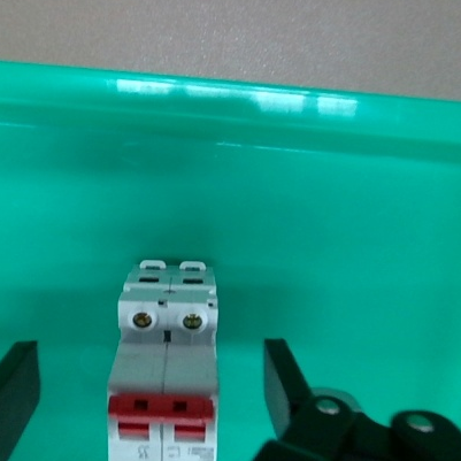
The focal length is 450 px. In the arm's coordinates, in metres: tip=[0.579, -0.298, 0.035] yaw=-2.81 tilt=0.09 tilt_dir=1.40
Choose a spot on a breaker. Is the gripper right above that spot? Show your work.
Breaker: pixel (162, 382)
Where the gripper would land: (150, 353)
Error right in the image ~ 0.007 m
Error up in the image ~ 0.005 m, after correcting for the viewing angle (in raw pixels, the point is below the landing spot)
Image right, in the arm's axes = (cos(yaw), sin(yaw)) = (cos(-2.81), sin(-2.81)) = (-0.946, -0.326)
Image up, in the arm's axes = (-sin(yaw), cos(yaw)) = (0.326, -0.946)
Move = error right * image right + error up * image up = 0.007 * (-0.946, -0.326) + 0.005 * (0.326, -0.946) = (-0.005, -0.007) m
Goal = tip + move = (0.579, -0.298) + (-0.005, -0.007) = (0.574, -0.305) m
Length of the move = sqrt((-0.005)**2 + (-0.007)**2) = 0.009 m
Lined up (within 0.02 m)? 0.009 < 0.02, so yes
